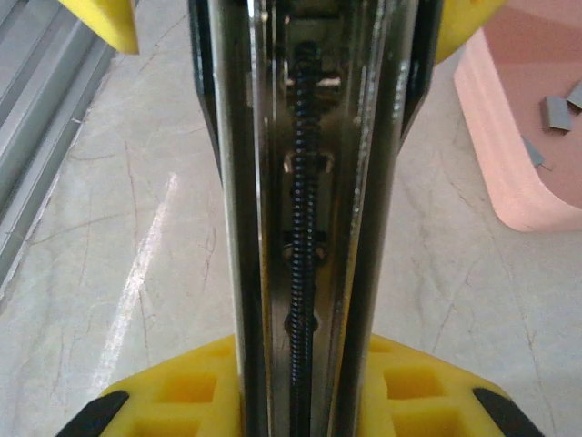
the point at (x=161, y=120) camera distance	8 in
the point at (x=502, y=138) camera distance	7 in
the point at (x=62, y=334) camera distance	6 in
